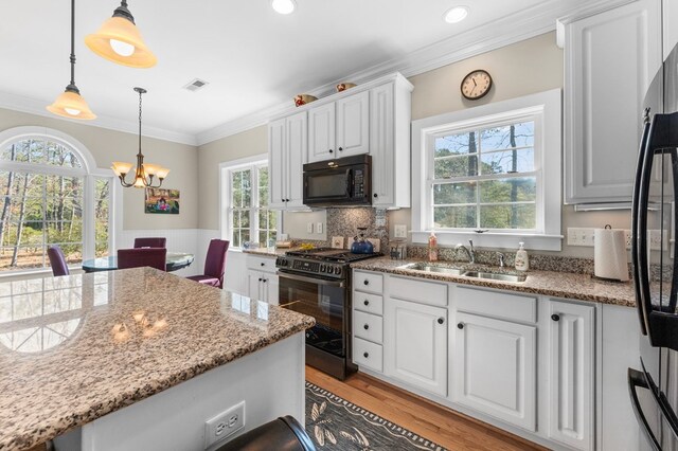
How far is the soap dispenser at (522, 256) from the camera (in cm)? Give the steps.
Edge pixels: (521, 241), (521, 271)
Actual size ≈ 21.0 cm
Size in pixels = 271 − 241 = 30 px
Focal length ≈ 310 px
Distance = focal length × actual size ÷ size in pixels = 310 × 21.0 ÷ 30 = 217.0 cm
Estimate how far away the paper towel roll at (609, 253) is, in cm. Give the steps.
Edge pixels: (609, 225), (609, 279)
Actual size ≈ 31.4 cm
Size in pixels = 279 − 225 = 54 px
Distance = focal length × actual size ÷ size in pixels = 310 × 31.4 ÷ 54 = 180.3 cm
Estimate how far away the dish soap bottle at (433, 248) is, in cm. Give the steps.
Edge pixels: (432, 232), (433, 261)
Actual size ≈ 24.6 cm
Size in pixels = √((433 − 432)² + (261 − 232)²) = 29 px
Distance = focal length × actual size ÷ size in pixels = 310 × 24.6 ÷ 29 = 263.0 cm
